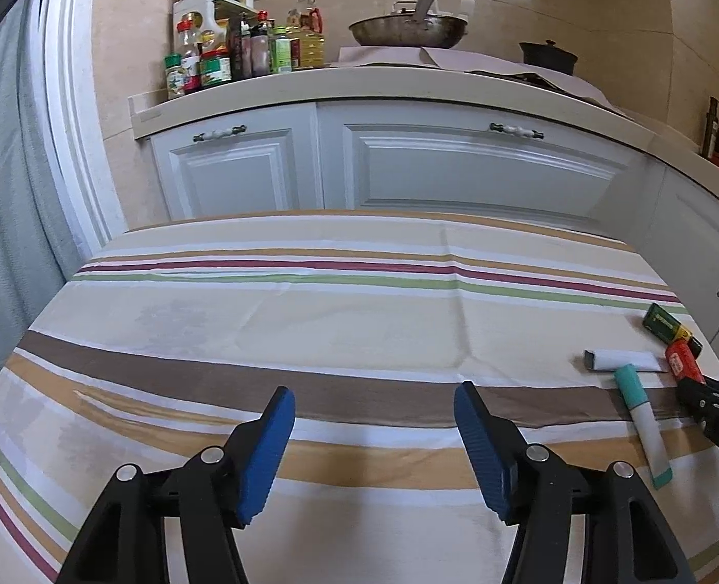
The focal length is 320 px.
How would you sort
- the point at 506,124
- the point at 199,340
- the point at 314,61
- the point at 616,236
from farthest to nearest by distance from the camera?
the point at 314,61
the point at 616,236
the point at 506,124
the point at 199,340

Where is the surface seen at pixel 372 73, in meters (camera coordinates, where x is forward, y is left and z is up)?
(0.472, -0.019, 0.396)

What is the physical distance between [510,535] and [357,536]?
2.81 inches

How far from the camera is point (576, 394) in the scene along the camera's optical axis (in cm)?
15.8

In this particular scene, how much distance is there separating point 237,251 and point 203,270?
4.1 cm

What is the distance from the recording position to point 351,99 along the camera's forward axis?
0.516m

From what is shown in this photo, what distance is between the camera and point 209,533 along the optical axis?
4.5 centimetres

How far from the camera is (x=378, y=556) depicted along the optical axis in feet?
0.329

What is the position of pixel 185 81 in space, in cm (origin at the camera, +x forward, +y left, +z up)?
(49.6, 38.1, 46.3)

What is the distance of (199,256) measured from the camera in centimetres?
30.1

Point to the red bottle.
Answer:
[683, 361]

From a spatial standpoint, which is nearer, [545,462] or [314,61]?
[545,462]

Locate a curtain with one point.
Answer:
(4,184)

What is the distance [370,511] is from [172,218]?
2.531 feet

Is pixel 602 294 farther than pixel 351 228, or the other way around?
pixel 351 228

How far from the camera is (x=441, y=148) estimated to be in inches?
22.48

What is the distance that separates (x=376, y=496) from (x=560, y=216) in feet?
2.478

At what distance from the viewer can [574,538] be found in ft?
0.295

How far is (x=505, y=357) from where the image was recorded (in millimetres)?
187
